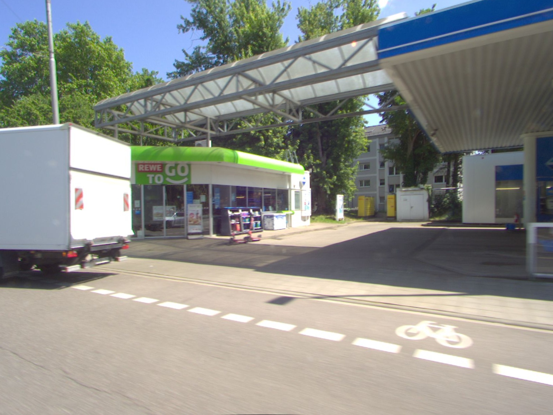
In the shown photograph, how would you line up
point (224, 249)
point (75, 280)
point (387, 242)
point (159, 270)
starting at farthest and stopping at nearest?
point (387, 242) > point (224, 249) > point (159, 270) > point (75, 280)

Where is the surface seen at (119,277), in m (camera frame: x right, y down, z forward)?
(-3.90, 1.67, 8.23)

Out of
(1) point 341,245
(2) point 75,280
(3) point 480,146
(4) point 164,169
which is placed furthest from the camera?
(3) point 480,146

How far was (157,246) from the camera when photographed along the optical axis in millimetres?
13301

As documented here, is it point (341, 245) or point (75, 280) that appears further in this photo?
point (341, 245)

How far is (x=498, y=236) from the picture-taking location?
16312mm

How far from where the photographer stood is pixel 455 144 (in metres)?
19.5

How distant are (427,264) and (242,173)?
442 inches

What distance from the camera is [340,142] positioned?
3012 cm

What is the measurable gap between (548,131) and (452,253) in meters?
10.5

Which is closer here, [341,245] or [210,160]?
[341,245]

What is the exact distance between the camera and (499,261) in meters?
9.15

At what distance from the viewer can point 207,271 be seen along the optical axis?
28.0 ft

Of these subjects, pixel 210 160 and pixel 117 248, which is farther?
pixel 210 160

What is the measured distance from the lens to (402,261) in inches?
371

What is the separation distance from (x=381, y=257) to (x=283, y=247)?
3.93 meters

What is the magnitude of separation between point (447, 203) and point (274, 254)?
77.8ft

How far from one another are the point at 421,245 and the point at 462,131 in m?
6.49

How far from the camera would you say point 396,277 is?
750 centimetres

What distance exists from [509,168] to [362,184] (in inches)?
1453

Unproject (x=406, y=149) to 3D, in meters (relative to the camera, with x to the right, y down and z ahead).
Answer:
(13.40, -5.77, 35.93)

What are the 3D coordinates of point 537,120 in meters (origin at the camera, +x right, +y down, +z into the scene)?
(10.69, -3.41, 14.50)

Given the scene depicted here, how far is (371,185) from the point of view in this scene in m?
57.5
